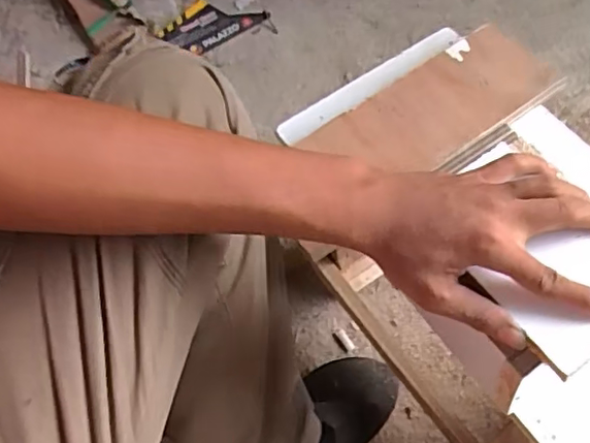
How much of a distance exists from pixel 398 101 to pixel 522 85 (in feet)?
0.399

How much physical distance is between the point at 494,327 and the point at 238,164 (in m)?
0.176

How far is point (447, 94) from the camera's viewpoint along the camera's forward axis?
575 mm

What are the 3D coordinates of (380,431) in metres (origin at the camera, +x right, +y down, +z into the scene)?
(0.102, 0.250, 0.692)

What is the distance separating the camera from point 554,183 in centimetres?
35.4

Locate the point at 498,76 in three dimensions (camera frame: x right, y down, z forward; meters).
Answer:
(0.200, -0.141, 0.569)

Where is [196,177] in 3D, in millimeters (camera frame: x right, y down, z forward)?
(-48, -22, 341)

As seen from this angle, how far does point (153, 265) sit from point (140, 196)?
0.069 m

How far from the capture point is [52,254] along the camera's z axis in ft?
1.281

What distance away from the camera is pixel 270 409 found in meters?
0.559

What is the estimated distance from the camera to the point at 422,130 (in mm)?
574

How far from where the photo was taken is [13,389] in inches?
14.81

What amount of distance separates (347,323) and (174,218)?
0.460 m

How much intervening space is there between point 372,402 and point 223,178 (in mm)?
446

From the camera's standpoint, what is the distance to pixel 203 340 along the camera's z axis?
0.489 metres

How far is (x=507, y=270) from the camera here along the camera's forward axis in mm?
337

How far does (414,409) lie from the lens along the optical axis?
698 millimetres

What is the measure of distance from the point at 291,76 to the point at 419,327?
438mm
